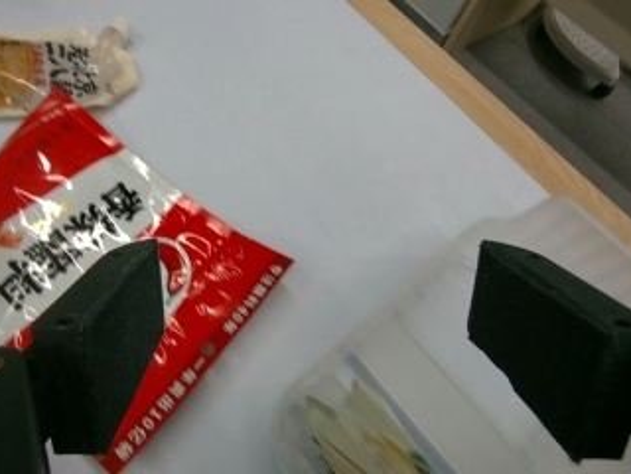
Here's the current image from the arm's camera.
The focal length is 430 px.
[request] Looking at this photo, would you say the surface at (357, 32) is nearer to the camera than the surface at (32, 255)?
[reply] no
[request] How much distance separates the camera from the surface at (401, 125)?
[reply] Along the camera's viewing axis, the surface at (401, 125) is 0.413 m out.
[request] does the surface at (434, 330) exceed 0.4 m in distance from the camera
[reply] no
